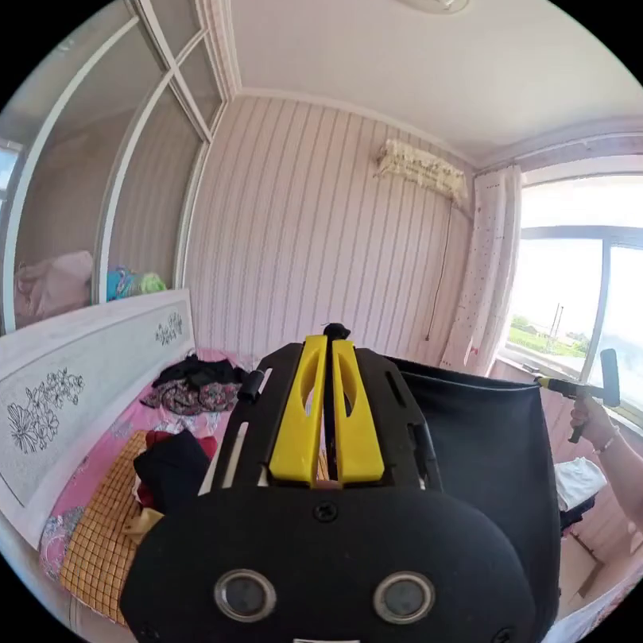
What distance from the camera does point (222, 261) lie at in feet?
5.702

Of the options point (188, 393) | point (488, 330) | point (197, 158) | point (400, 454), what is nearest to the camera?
point (400, 454)

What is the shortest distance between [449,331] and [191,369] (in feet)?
8.620

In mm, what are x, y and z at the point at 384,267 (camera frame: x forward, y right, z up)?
(2077, 602, 527)

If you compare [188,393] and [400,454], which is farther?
[188,393]

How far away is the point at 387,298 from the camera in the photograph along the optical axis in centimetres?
215.3

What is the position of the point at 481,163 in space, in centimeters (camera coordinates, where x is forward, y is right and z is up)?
(191.8, 192.4, 200.4)

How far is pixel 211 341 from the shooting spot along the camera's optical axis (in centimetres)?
186.5

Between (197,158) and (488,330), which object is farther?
(488,330)

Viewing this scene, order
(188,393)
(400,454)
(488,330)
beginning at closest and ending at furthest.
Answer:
1. (400,454)
2. (188,393)
3. (488,330)

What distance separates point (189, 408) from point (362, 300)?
1674 mm

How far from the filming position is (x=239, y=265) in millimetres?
1780

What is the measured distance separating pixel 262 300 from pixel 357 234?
1.035m

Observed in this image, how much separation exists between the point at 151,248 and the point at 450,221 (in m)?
2.964

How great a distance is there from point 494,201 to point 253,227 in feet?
8.349

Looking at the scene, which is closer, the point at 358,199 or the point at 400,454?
the point at 400,454

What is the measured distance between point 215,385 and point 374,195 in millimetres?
2031

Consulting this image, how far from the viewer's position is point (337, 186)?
1.798m

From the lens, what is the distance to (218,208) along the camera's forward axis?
5.322ft

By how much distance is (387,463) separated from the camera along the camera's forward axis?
0.191 ft

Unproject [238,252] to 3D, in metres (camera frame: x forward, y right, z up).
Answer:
(1.752, -0.695, 0.578)

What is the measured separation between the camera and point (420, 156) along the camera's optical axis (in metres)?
1.704

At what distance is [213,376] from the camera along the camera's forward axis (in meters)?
1.262
